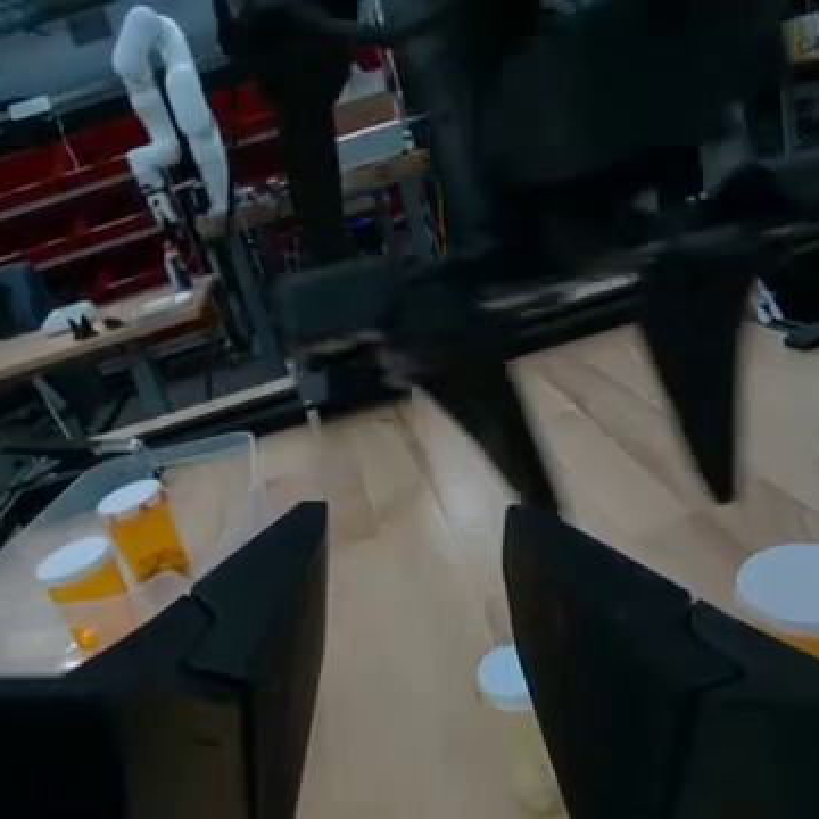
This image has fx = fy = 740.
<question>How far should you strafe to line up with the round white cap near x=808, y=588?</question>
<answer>About 14.3 cm right.</answer>
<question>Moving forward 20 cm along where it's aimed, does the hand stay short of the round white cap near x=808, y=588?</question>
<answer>no</answer>
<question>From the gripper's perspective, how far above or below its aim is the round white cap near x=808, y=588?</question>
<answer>About 8.6 cm down.</answer>
